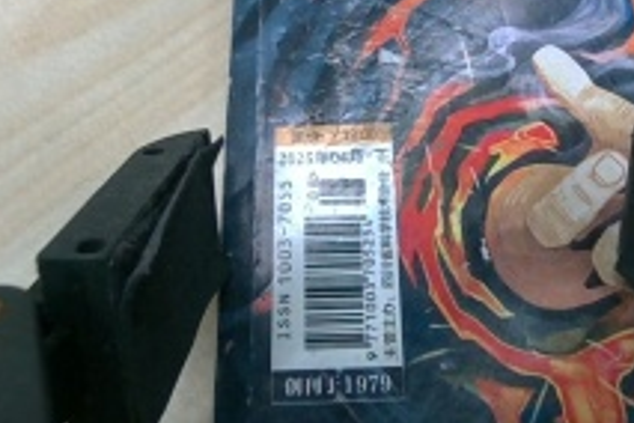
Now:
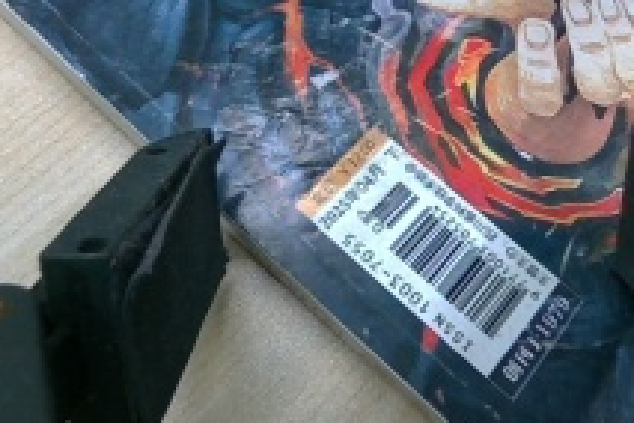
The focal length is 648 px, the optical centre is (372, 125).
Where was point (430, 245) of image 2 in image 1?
moved
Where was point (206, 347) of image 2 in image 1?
out of view
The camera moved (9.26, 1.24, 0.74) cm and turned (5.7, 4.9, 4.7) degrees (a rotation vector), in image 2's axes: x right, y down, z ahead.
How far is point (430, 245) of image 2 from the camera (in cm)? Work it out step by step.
Match in image 1: it moved, so can't triangulate
Depth by eye ≈ 9.4 cm
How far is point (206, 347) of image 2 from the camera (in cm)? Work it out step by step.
Match in image 1: out of view, so can't triangulate
Depth by eye ≈ 10.3 cm
